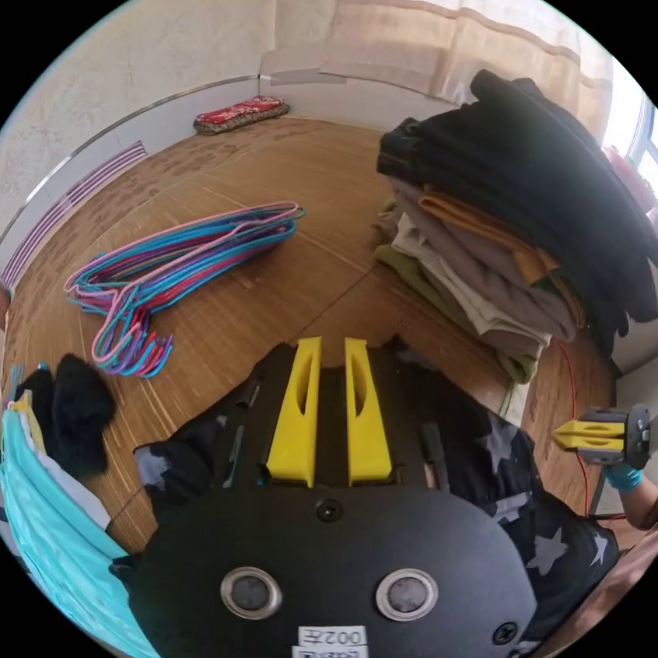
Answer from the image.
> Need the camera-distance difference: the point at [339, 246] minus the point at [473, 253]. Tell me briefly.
Roughly 151 millimetres.
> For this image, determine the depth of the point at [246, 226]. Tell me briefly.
It's 271 millimetres away.
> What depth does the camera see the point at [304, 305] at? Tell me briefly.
I'd say 310 millimetres.
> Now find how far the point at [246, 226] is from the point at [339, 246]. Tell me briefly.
Around 169 millimetres, point to point.
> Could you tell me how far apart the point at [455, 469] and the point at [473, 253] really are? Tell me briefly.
Roughly 252 millimetres.
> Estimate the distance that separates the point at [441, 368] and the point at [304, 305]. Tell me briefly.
Somewhere around 207 millimetres.
